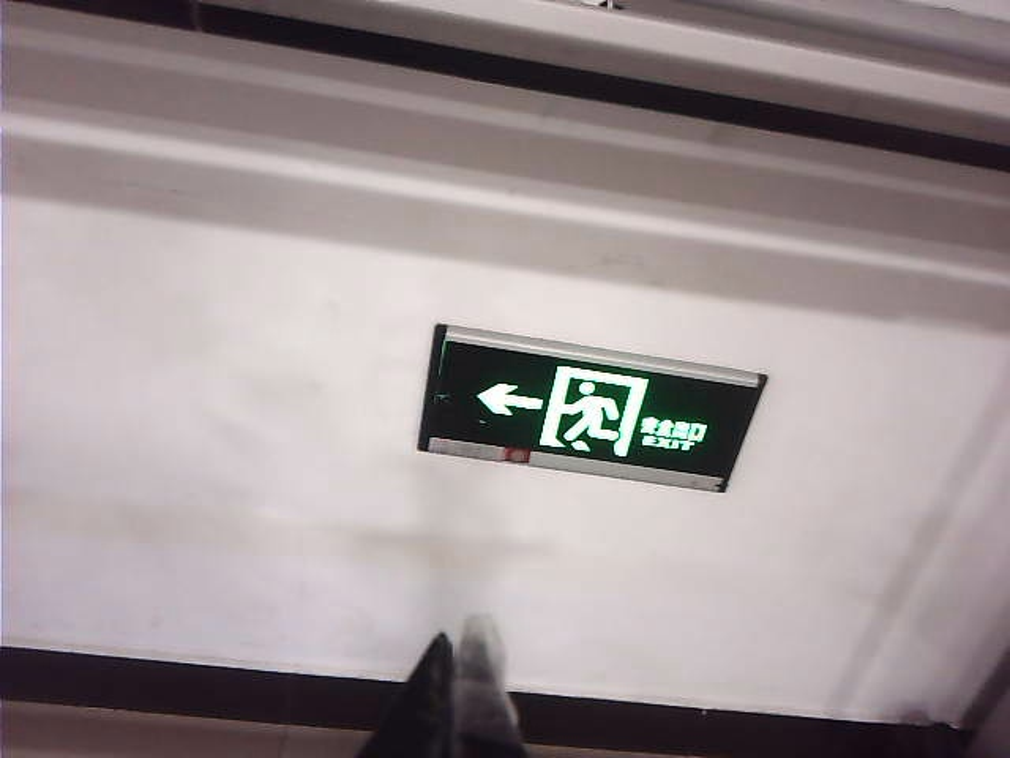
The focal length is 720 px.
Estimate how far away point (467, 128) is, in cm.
68.9
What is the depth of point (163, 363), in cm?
79.7
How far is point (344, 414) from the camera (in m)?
0.83
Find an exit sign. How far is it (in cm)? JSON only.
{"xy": [510, 398], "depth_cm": 82.6}
